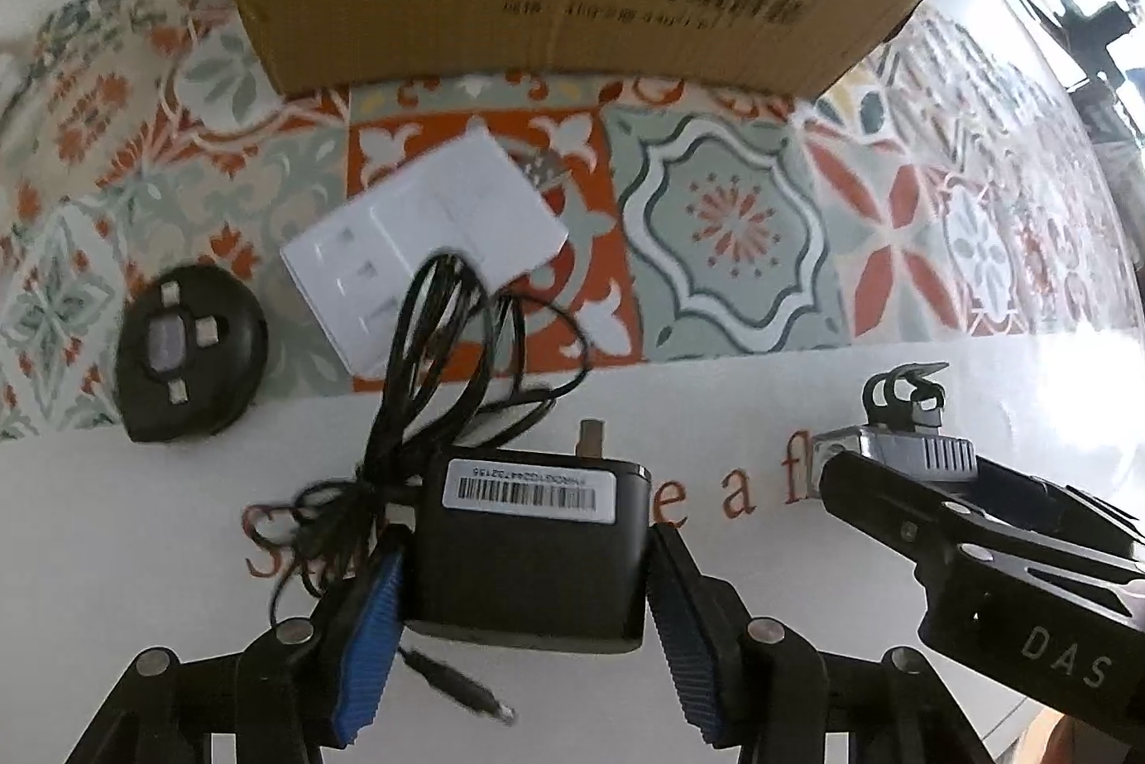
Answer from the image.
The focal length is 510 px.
Before the grasp: does the black power adapter at (527, 544) fit within a 0.88 inches grip aperture?
(1) No
(2) Yes
Answer: 1
What is the depth value of the black power adapter at (527, 544)?
(1) 4 inches
(2) 8 inches
Answer: 1
